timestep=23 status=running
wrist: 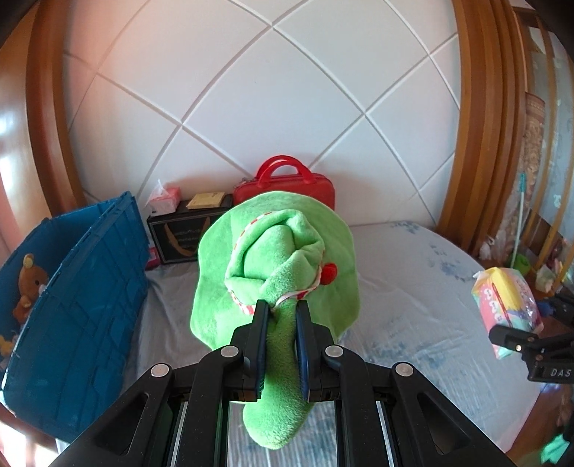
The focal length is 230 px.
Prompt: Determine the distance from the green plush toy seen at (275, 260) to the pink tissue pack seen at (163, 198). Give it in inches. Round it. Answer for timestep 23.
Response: My estimate is 24 inches.

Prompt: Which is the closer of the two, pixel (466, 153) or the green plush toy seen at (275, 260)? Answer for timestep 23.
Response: Closer: the green plush toy seen at (275, 260)

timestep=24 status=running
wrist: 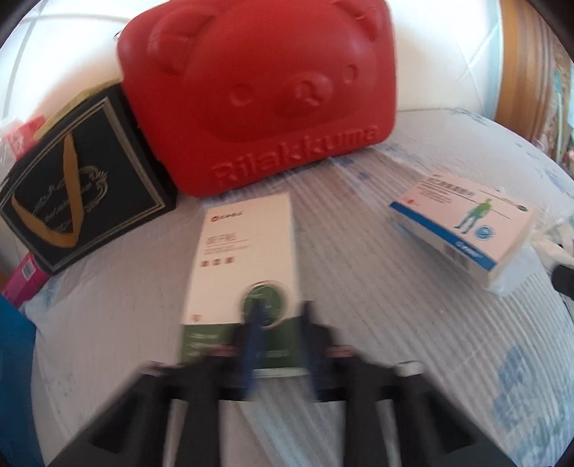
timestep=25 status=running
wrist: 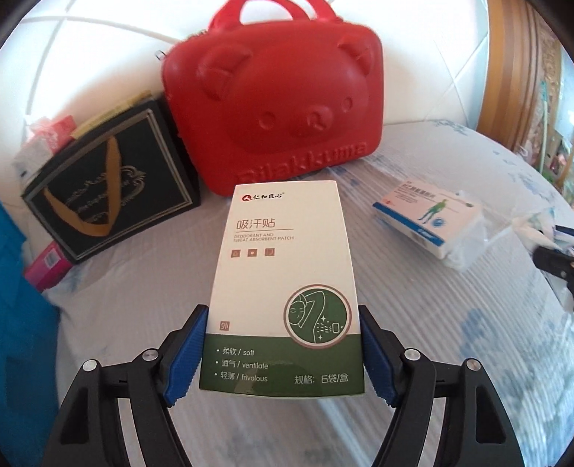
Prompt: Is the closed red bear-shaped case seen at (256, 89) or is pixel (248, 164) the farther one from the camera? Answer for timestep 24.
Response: I'd go with pixel (248, 164).

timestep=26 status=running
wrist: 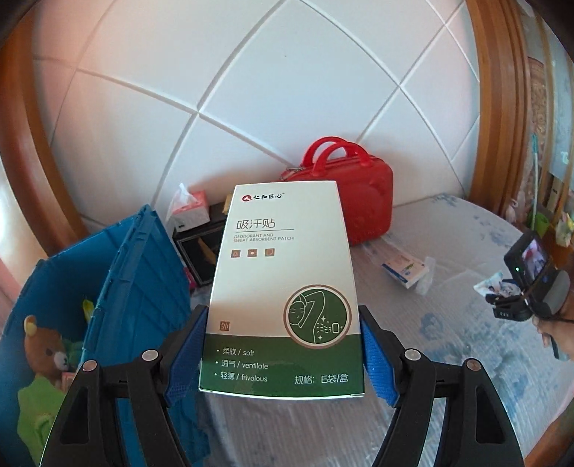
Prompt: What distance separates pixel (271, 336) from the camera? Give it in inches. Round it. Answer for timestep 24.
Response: Roughly 5 inches.

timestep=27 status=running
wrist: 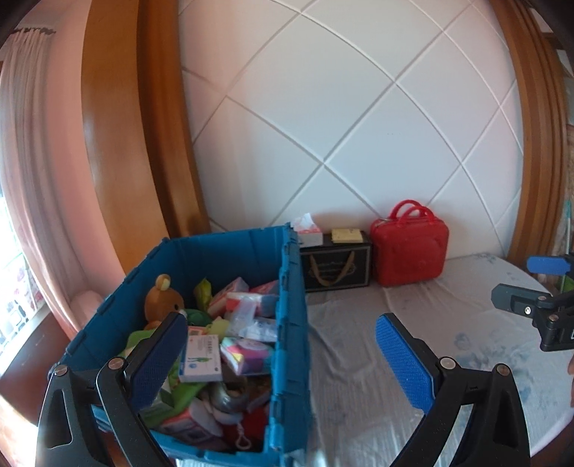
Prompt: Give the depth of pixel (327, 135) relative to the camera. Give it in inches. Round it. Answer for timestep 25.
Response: I'd estimate 11 inches.

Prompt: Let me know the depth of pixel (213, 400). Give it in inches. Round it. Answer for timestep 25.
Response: I'd estimate 6 inches.

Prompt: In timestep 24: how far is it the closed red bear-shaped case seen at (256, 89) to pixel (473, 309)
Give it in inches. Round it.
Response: About 10 inches, straight-line.

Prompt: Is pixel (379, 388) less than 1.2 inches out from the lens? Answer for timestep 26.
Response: nope

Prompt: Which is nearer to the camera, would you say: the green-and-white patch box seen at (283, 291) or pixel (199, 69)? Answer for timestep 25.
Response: Should be the green-and-white patch box seen at (283, 291).

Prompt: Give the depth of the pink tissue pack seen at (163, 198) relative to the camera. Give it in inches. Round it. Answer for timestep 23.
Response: About 24 inches.

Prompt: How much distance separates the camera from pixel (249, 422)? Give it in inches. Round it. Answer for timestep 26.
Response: It's roughly 12 inches from the lens.

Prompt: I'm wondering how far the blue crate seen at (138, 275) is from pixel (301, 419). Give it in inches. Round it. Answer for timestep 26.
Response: The distance is about 14 inches.

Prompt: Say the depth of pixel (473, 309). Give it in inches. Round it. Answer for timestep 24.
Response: About 5 inches from the camera.

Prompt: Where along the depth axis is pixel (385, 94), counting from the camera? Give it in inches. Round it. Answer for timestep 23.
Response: Maybe 25 inches.

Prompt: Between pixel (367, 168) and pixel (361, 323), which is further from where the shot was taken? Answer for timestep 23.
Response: It would be pixel (367, 168).

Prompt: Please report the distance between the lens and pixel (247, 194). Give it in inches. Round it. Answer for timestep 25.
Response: It's roughly 6 inches from the lens.

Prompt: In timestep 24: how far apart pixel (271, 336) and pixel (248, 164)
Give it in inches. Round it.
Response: Best guess: 7 inches.

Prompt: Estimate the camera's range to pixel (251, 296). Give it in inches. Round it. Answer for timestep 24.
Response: About 5 inches from the camera.

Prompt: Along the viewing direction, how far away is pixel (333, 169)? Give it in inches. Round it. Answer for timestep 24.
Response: I'd say 10 inches.

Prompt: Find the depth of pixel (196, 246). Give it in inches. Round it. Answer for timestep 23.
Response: I'd estimate 27 inches.

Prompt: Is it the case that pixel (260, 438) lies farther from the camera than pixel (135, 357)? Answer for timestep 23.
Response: nope

